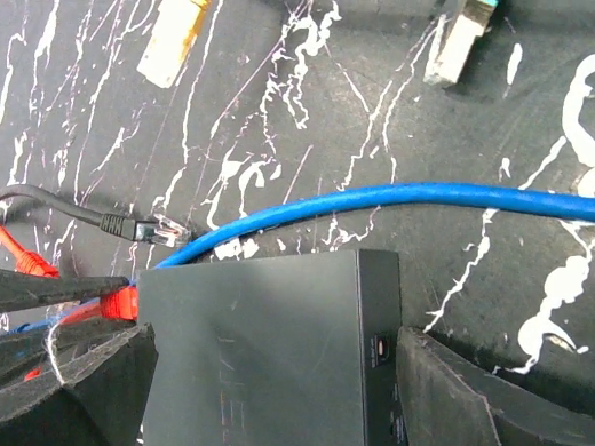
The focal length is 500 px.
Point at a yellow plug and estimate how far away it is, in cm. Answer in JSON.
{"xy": [177, 25], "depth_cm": 16.8}
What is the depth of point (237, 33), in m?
0.20
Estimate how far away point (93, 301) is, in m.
0.22
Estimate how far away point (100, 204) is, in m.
0.25
